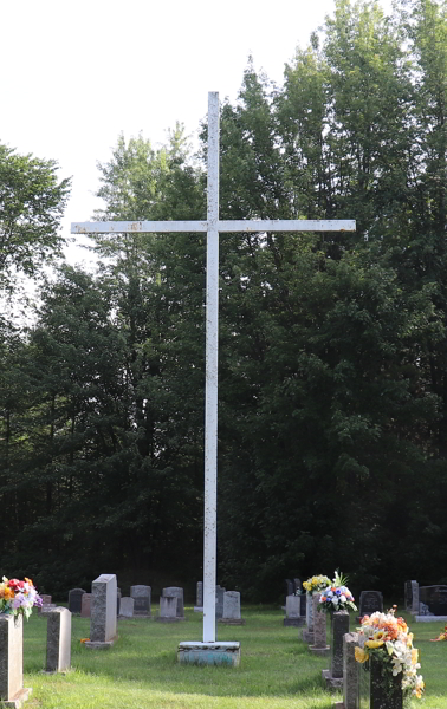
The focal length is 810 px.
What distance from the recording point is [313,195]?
2345 cm

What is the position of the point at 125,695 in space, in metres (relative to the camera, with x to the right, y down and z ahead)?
(-0.84, 2.92, 6.95)

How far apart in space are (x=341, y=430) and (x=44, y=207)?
49.2 ft

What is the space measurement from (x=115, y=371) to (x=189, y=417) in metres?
4.86

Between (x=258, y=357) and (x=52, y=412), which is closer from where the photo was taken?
(x=258, y=357)

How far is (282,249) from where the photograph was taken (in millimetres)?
22656

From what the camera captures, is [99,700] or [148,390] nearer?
[99,700]

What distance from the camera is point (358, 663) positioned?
6531 mm

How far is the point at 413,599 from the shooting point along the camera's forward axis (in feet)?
56.7

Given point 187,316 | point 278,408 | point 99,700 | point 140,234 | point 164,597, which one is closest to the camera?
point 99,700

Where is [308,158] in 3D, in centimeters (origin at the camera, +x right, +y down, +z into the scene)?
(244, -566, 2344)

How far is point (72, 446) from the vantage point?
26.8m

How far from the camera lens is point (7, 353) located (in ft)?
89.7

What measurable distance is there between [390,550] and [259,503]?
3779 millimetres

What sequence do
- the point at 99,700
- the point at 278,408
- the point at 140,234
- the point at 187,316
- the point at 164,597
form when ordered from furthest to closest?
1. the point at 140,234
2. the point at 187,316
3. the point at 278,408
4. the point at 164,597
5. the point at 99,700

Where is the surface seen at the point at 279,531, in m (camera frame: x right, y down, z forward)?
(1.44, 4.53, 20.75)

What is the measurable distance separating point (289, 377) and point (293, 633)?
8.64 m

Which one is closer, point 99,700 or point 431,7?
point 99,700

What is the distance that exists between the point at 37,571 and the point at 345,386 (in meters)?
12.9

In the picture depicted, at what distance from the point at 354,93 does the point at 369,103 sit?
0.85 m

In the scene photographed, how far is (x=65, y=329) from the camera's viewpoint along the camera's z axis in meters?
27.7

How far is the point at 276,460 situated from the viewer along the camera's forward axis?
69.8 ft

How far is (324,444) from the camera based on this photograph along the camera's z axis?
20.2 meters
